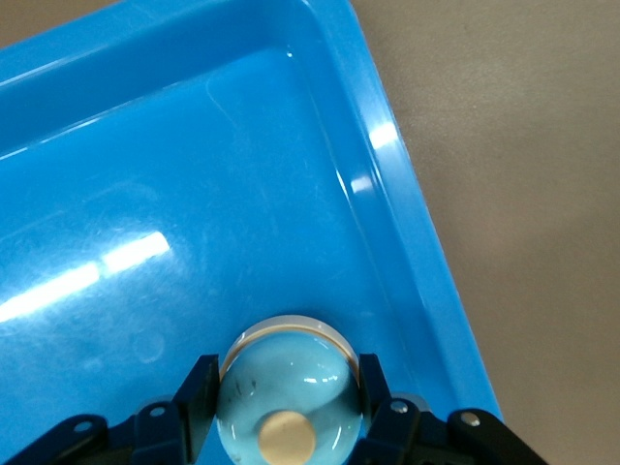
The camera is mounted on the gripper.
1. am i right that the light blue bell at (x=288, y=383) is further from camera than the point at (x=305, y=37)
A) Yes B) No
B)
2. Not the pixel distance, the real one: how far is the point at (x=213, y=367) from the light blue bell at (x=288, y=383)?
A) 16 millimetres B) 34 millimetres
B)
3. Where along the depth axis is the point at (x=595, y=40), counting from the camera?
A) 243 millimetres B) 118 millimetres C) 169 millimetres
C)
